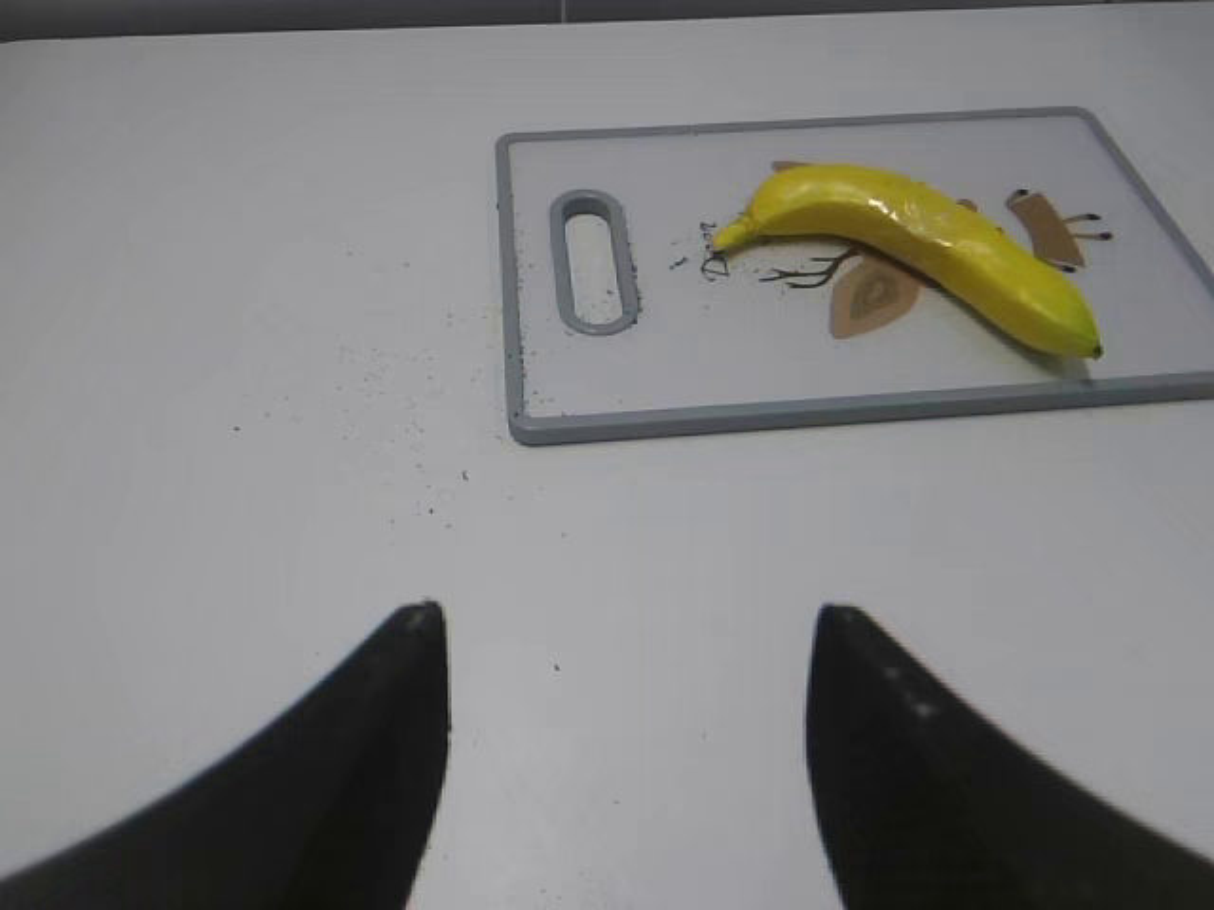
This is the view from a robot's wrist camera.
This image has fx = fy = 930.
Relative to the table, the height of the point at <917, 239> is 3 centimetres.
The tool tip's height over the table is 22 centimetres.
